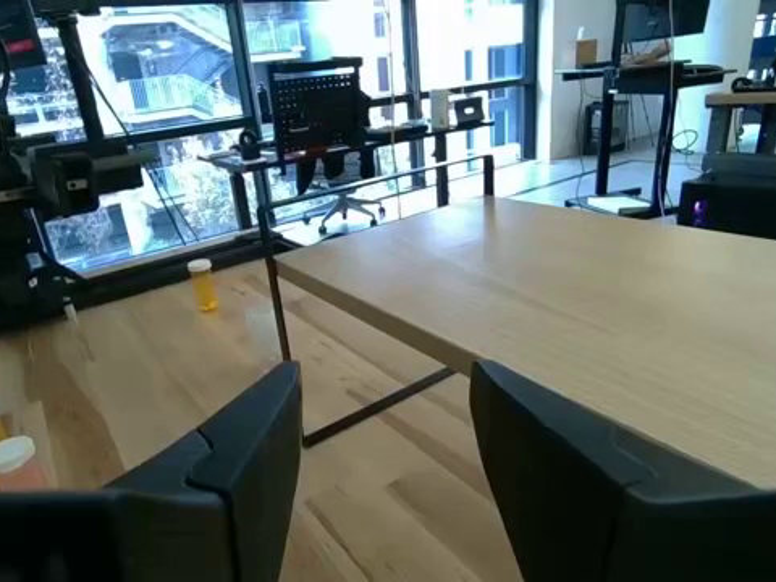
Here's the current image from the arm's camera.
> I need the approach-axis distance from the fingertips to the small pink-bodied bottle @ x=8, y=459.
Approximately 15.4cm.
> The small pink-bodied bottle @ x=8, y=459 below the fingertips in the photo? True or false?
True.
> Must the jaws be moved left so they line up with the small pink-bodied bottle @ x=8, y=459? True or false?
True.
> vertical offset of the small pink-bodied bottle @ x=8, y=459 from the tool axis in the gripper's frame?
Down: 14.4cm.
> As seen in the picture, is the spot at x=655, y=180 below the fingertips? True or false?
False.
